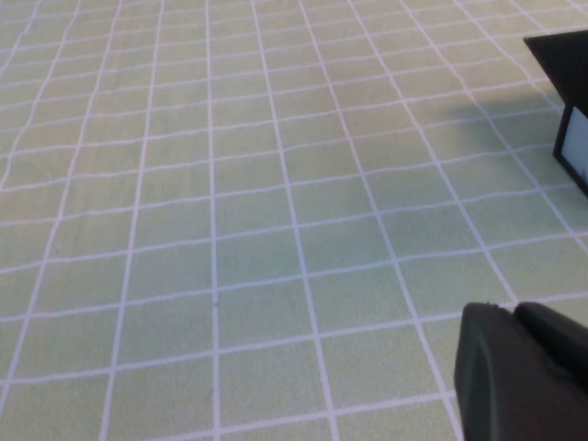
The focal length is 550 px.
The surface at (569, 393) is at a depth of 78 millimetres.
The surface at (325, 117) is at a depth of 407 millimetres.
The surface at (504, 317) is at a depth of 103 millimetres.
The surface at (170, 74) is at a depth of 479 millimetres.
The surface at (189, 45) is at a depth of 518 millimetres.
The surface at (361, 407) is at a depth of 234 millimetres.
